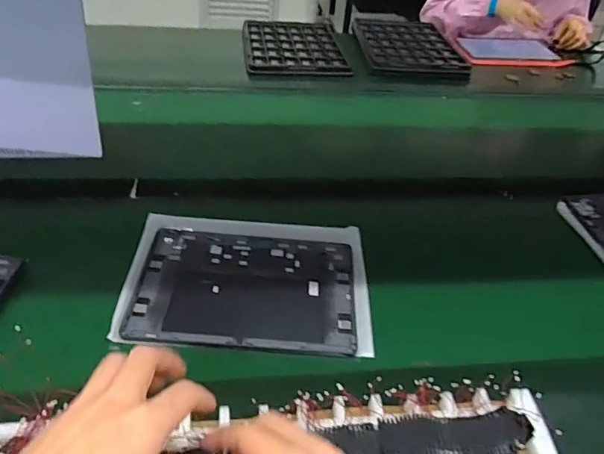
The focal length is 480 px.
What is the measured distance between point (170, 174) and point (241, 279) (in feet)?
1.054

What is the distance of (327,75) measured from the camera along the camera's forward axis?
39.86 inches

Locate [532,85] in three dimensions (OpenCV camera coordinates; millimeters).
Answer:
(518, -318, 1074)

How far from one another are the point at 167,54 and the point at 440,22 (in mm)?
749

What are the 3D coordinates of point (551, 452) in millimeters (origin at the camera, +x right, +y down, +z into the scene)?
(217, 196, 415)

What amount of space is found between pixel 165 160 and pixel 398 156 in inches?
17.00

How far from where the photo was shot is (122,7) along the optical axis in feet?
7.050

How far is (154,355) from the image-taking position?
12.80 inches

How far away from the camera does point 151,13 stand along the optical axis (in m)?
2.248

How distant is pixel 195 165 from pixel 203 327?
1.238ft

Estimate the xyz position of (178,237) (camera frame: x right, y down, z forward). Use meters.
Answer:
(-0.158, 0.014, 0.613)

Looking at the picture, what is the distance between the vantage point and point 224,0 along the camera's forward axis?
2.401m

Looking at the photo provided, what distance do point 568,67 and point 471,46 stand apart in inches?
12.12

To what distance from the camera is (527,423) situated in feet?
1.370

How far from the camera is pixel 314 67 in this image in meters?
1.024

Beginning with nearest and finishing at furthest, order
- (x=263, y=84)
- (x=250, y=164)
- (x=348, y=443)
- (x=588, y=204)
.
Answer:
(x=348, y=443) < (x=588, y=204) < (x=250, y=164) < (x=263, y=84)

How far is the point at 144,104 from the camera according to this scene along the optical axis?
0.880 m

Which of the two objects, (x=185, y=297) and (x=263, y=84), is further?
(x=263, y=84)

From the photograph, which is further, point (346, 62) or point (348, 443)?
point (346, 62)

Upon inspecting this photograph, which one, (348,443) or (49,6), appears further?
(49,6)

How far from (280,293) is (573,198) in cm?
49.4

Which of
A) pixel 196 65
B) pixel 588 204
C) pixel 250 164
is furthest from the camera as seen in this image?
pixel 196 65

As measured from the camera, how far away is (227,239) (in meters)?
0.623
